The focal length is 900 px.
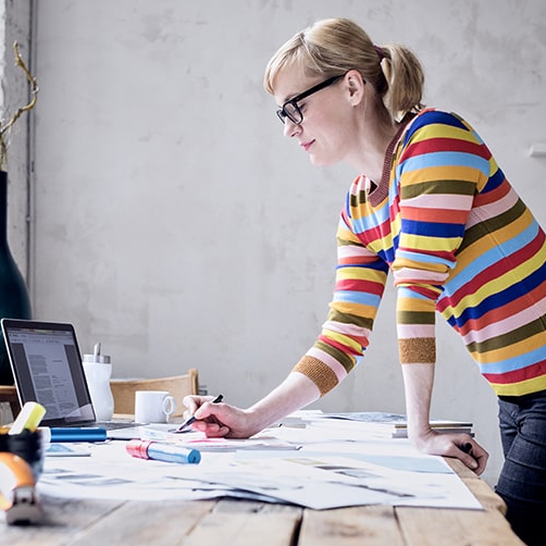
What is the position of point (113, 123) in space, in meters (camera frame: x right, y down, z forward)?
(-0.66, -0.62, 3.68)

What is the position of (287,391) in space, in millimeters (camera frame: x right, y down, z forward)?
(28, 228, 1740)

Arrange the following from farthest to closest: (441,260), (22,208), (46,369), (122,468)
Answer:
(22,208)
(46,369)
(441,260)
(122,468)

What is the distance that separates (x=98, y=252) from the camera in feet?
12.0

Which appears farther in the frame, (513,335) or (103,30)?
(103,30)

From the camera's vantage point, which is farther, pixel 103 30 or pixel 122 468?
pixel 103 30

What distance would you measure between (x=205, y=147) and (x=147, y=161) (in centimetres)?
24

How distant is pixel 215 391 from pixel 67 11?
168 centimetres

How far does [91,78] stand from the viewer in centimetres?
369

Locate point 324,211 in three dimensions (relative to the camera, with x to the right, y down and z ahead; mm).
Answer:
(211, -251, 3673)

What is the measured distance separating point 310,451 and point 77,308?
2395 millimetres

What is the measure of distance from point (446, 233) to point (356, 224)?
37 centimetres

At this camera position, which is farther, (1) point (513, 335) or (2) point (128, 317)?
(2) point (128, 317)

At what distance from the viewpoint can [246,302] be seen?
365 cm

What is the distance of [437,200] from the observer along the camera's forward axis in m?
1.47

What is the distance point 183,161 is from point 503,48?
4.55 ft

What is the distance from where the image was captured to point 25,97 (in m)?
3.57

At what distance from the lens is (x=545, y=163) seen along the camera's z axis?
3669 millimetres

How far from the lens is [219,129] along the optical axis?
12.1ft

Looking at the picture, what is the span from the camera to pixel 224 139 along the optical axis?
12.1ft

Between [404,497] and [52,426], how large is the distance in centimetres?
89

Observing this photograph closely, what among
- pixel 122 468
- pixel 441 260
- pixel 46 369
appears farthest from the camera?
pixel 46 369

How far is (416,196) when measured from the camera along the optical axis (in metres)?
1.50
